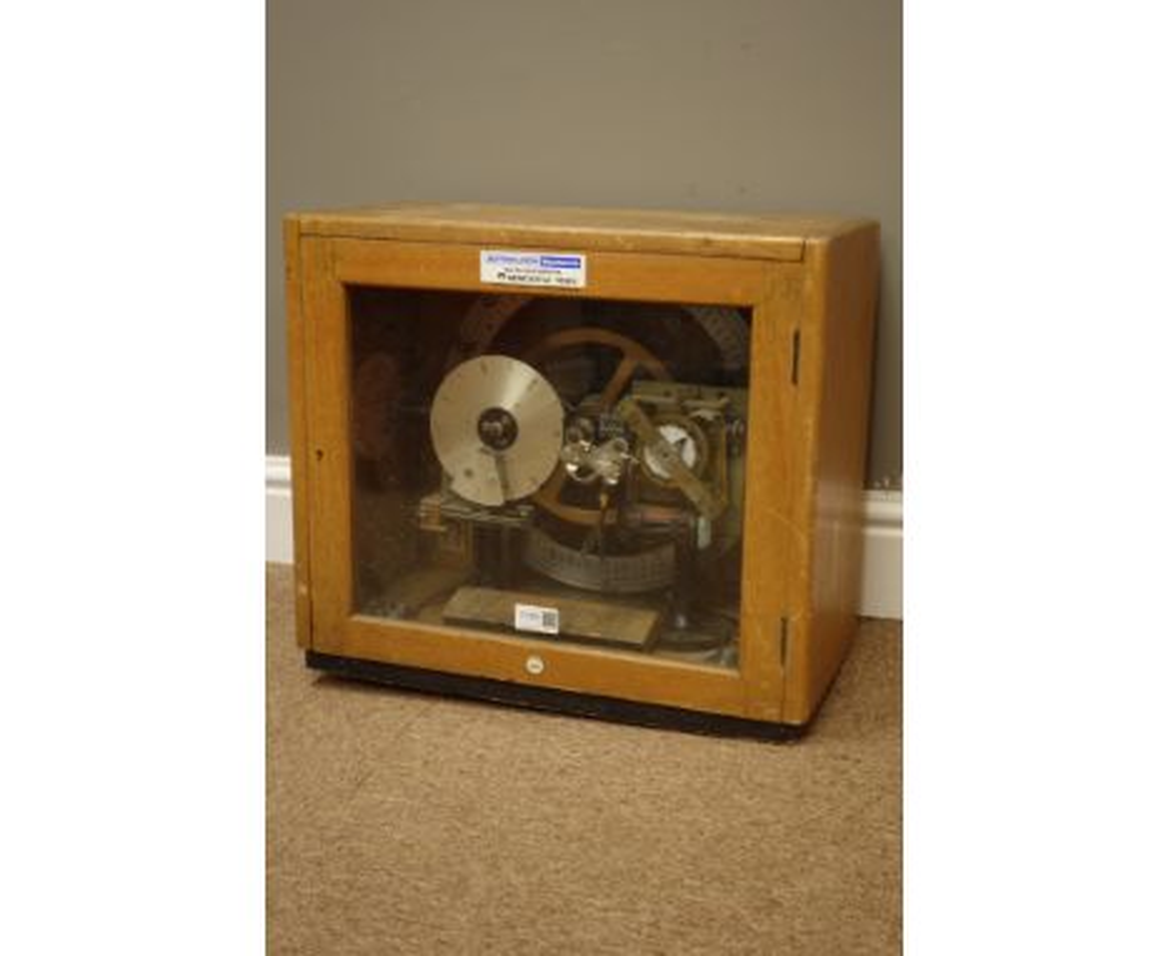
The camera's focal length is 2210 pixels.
**How far does the camera sit from the cabinet top? Measure in m.**
1.94

**How far from the camera would you say the wooden case is? Measure in m.**
1.93

**Is the metal disc at (496, 429) less than 0.9 metres from the camera? Reply YES or NO.**
NO

**Can you tell how far the cabinet side panel at (836, 451) is from the camera? Measure in m.**
2.03

